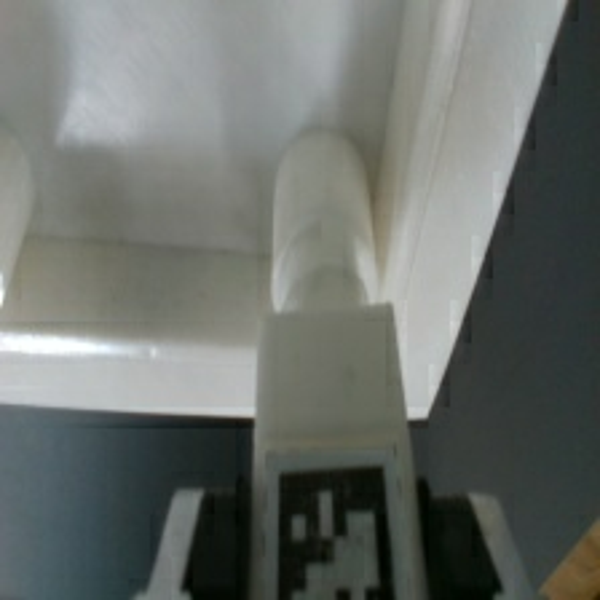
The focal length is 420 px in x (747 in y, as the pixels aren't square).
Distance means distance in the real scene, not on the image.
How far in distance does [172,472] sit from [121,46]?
6.34 inches

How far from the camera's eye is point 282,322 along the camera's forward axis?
0.084 m

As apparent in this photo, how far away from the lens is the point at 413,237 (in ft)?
0.412

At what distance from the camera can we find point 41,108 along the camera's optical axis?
137 mm

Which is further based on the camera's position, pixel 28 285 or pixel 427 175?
pixel 28 285

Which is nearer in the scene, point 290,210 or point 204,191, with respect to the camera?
point 290,210

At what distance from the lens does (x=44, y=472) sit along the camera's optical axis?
0.820 feet

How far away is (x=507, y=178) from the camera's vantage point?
115 mm

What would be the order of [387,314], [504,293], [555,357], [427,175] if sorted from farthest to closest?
1. [555,357]
2. [504,293]
3. [427,175]
4. [387,314]

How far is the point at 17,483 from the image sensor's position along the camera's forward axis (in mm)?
255

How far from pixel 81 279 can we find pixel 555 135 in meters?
0.171

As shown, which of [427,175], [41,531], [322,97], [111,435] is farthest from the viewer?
[41,531]

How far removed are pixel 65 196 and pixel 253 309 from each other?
7.1cm

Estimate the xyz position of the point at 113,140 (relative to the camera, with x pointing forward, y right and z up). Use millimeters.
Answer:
(142, -64, 29)

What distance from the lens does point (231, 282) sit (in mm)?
160

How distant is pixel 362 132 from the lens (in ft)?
0.464

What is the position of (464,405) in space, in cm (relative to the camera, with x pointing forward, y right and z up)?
(22.1, 8.3, -3.2)

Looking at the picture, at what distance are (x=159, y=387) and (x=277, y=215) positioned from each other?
0.060 m

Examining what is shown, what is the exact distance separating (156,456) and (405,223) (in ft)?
0.578

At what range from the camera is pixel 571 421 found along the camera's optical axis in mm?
228

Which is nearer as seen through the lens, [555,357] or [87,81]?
[87,81]

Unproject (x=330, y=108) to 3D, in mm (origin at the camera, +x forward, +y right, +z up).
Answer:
(137, 9, 34)

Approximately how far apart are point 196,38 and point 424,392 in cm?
10.8
